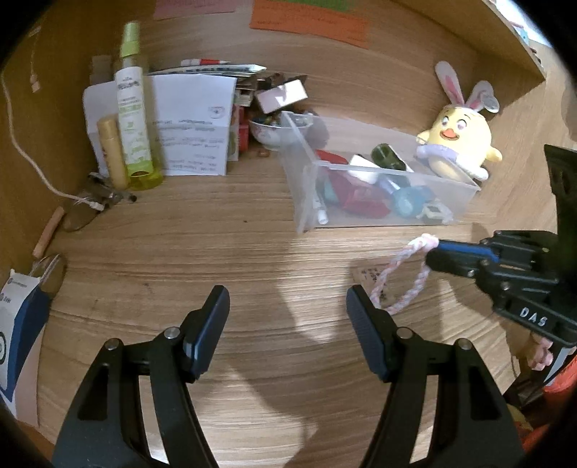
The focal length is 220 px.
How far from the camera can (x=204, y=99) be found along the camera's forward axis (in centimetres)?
21.0

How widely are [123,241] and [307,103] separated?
14.85 inches

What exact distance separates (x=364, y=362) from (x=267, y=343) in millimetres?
71

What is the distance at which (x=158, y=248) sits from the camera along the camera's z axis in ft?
0.603

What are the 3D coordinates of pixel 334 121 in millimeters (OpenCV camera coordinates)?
(68, -166, 293)

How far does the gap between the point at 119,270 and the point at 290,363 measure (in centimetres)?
16.8

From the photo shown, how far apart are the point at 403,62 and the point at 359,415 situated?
55.0cm

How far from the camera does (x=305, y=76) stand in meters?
0.299

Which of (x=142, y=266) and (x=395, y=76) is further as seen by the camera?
(x=395, y=76)

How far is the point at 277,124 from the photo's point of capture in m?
0.304

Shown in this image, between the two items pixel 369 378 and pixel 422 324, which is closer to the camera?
pixel 369 378

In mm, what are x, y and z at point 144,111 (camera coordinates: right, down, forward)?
(-164, -139, 184)

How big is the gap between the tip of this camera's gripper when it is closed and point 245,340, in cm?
5.0

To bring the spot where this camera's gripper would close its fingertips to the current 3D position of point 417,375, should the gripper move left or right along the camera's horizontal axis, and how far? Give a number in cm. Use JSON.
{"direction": "right", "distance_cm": 4.1}

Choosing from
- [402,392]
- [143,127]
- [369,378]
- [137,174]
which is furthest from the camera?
[137,174]

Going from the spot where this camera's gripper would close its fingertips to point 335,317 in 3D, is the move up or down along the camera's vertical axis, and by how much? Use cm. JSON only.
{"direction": "down", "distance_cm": 3.0}

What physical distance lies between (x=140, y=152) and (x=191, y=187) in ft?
0.271

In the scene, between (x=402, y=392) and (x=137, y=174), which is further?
(x=137, y=174)

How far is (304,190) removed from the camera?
0.192m

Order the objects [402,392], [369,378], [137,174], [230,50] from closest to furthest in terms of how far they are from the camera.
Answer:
[402,392] < [369,378] < [137,174] < [230,50]

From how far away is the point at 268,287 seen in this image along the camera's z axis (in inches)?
6.82

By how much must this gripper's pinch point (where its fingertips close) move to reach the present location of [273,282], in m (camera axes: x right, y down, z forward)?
(-0.012, 0.005, 0.046)

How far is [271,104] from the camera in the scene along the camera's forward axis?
29.4 cm

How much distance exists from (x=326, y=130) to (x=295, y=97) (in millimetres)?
72

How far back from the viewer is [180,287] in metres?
0.161

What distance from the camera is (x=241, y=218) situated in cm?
22.7

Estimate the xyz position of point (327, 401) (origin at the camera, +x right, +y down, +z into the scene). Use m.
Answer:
(0.026, 0.109, 0.112)
